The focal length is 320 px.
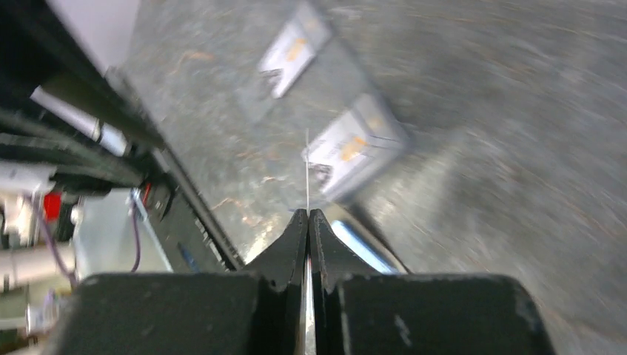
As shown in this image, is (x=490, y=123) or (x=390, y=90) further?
(x=390, y=90)

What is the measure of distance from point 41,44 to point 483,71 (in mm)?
250

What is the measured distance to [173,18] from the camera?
513 mm

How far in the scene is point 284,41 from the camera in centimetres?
34.8

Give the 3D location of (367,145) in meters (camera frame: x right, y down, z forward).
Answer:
(0.047, -0.028, 0.281)

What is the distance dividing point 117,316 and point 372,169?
10.20 inches

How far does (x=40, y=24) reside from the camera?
13.4 cm

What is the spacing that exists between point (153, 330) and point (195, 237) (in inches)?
18.72

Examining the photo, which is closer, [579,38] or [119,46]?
[579,38]

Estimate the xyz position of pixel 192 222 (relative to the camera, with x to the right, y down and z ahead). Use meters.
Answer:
(-0.180, 0.067, 0.476)

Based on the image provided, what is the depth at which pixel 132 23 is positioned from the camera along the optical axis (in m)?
0.627

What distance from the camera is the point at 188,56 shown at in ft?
1.582

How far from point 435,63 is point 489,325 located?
9.73 inches

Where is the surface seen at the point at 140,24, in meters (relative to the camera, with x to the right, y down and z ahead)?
(-0.327, -0.290, 0.599)

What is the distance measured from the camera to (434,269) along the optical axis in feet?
0.806

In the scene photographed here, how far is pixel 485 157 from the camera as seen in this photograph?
0.727 feet

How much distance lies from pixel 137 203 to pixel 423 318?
669 mm

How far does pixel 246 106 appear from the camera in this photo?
393mm

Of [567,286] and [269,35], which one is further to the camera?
[269,35]

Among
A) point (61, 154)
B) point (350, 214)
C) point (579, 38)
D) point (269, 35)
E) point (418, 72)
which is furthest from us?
point (269, 35)

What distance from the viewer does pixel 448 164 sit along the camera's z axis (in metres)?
0.238

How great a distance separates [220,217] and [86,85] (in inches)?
11.80

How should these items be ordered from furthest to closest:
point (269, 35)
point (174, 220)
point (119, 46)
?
point (119, 46) > point (174, 220) > point (269, 35)
